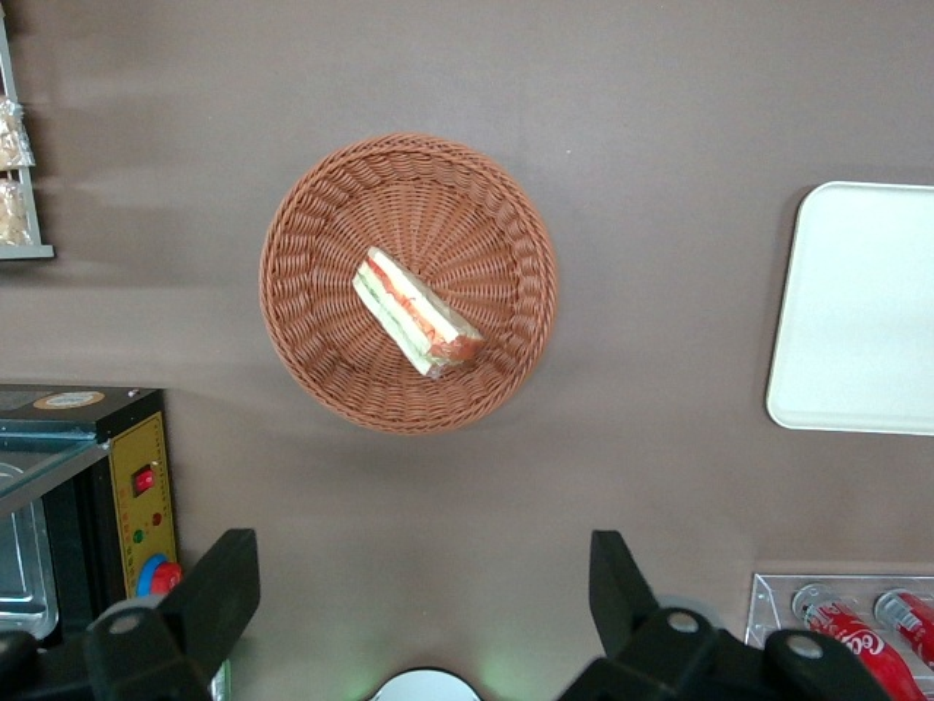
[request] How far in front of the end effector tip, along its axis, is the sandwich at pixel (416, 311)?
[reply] 14 in
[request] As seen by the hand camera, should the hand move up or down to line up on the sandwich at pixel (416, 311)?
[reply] Up
